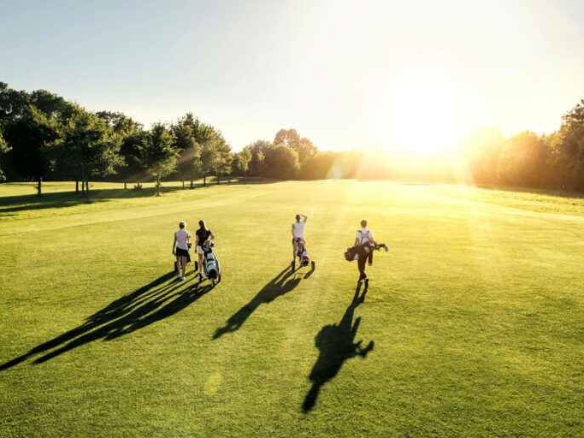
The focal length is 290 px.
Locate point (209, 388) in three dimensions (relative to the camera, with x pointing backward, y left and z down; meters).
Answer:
(-6.04, 1.72, 3.55)

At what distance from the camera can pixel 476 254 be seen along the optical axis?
16208 millimetres

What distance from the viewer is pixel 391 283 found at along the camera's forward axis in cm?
1199

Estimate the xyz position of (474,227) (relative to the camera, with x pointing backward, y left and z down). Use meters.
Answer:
(-23.93, -14.82, 0.67)

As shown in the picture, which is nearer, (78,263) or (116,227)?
(78,263)

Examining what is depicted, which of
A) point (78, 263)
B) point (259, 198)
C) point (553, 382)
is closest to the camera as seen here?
point (553, 382)

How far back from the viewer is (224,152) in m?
77.3

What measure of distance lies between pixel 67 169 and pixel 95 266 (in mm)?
35298

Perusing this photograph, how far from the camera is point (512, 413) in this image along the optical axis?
18.4ft

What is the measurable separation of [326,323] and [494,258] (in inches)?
461

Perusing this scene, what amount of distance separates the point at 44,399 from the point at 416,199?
157ft

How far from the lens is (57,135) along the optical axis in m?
42.5

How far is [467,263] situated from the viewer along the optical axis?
14592mm

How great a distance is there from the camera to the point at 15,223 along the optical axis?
22759 mm

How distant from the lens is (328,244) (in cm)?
1847

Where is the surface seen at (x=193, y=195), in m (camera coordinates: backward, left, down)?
(-48.12, 16.43, -3.89)

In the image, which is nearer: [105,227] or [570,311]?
[570,311]

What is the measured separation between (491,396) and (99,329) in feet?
32.2

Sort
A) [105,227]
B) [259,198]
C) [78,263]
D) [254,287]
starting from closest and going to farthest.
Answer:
[254,287] → [78,263] → [105,227] → [259,198]

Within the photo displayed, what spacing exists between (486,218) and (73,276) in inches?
1264

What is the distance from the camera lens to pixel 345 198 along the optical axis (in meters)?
47.7

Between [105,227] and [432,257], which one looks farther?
[105,227]

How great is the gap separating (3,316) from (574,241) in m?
29.0
